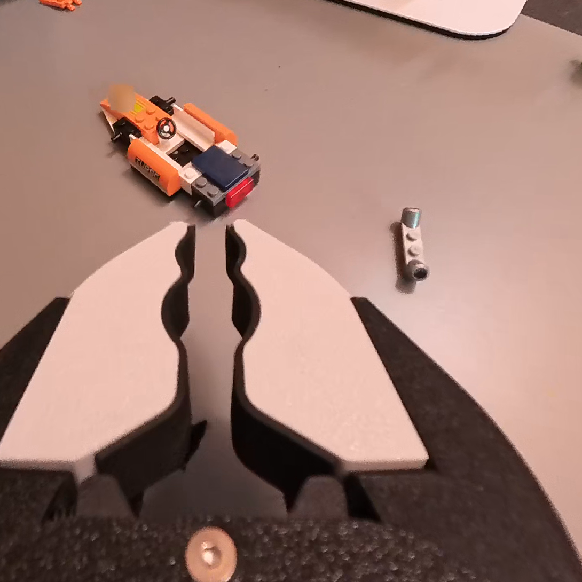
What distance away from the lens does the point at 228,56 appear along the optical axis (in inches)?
10.28

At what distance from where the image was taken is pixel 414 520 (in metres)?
0.06

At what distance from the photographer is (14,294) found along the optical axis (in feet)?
0.58

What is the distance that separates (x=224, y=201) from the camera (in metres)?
0.20

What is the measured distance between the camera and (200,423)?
16.6 cm

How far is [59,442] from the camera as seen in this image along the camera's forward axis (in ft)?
0.20

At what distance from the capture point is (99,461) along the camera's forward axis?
0.06m

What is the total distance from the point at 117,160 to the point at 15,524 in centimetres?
20.2

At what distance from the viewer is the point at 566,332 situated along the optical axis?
7.95 inches

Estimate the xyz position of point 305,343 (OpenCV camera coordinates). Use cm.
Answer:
(0.2, 1.0, 8.7)

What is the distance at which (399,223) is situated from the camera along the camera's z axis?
21.7 cm

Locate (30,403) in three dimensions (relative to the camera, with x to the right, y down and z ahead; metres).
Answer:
(-0.044, 0.019, 0.066)

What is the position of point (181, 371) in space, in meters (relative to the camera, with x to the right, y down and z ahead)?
(-0.020, 0.014, 0.076)
